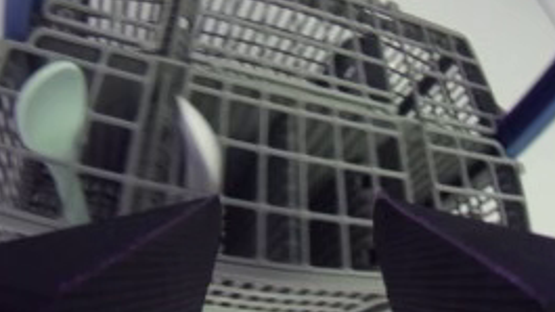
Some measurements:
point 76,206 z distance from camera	14.7 cm
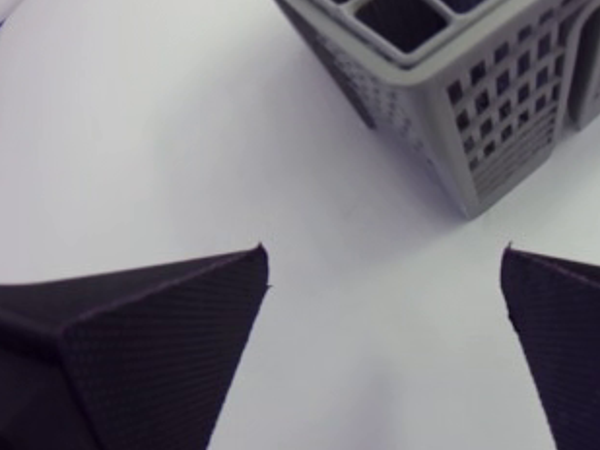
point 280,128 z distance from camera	22.8 cm
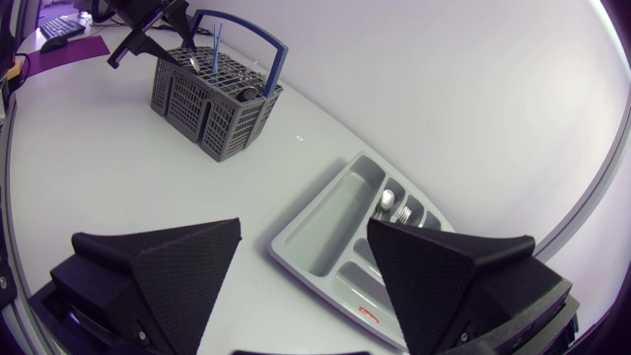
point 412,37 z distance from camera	55.8 cm
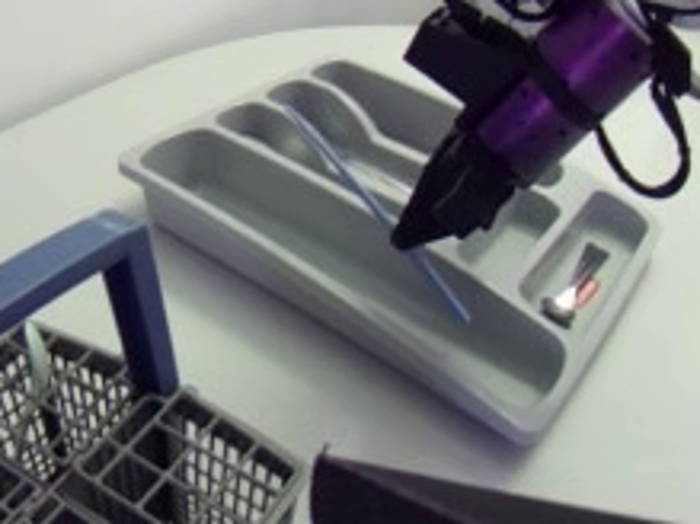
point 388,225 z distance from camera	50.3 cm
